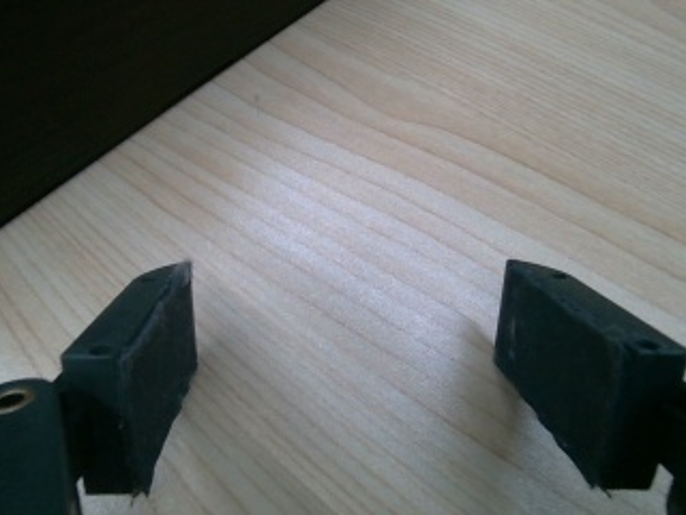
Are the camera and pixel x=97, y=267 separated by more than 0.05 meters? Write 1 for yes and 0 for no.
1
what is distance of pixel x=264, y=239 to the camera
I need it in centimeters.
11.9 centimeters
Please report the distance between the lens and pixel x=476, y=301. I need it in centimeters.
11.5 centimeters
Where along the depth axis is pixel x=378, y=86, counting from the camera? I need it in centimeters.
15.1 centimeters
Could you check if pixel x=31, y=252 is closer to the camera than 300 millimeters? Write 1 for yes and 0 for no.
1
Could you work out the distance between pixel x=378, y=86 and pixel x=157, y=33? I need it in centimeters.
6.8 centimeters
